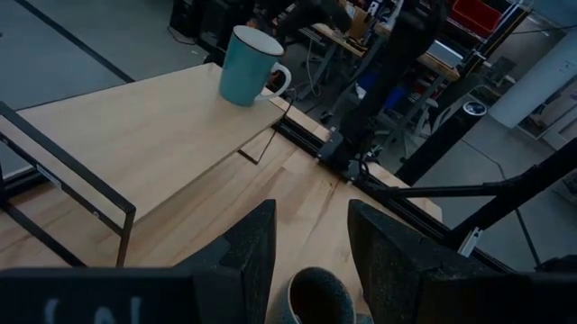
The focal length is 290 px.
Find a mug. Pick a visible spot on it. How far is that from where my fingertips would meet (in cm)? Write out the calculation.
Where the fingertips would meet: pixel (317, 215), depth: about 11.0 cm
Mug: pixel (255, 52), depth: about 47.0 cm
Ahead = object depth - fingertip depth = 47.0 - 11.0 = 36.0 cm
Right of the fingertips: about -6.6 cm
Down from the fingertips: about -20.0 cm
Total distance = sqrt(ahead^2 + right^2 + down^2) = sqrt(36.0^2 + (-6.6)^2 + (-20.0)^2) = 41.7 cm
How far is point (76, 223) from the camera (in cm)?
41.6
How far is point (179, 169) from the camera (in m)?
0.378
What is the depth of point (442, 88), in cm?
271.3
